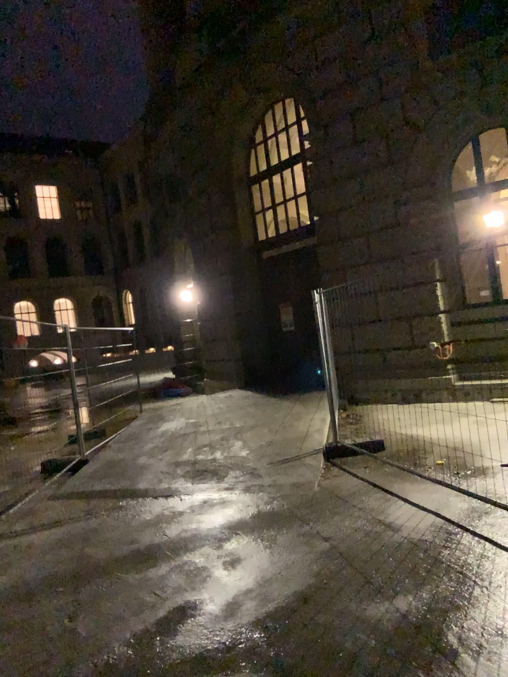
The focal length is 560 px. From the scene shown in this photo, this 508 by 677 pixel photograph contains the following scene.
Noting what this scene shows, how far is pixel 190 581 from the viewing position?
342cm

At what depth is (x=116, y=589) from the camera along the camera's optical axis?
3.44m

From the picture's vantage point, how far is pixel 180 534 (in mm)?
4309

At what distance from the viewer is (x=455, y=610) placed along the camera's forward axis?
279 cm

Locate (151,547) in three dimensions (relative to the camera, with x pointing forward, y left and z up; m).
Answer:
(4.10, 0.74, -1.57)

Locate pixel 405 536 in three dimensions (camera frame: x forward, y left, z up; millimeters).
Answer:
(3746, -1008, -1366)

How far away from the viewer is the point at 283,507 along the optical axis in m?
4.67

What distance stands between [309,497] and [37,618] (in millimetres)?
2413

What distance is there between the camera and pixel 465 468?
14.0 feet

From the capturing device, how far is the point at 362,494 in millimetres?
4750

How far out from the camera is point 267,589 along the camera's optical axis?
3.19m

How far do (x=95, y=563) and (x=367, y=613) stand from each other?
200 cm

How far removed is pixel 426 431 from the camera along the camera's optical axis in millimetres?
4652

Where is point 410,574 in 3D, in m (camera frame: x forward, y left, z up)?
(3.21, -0.89, -1.38)
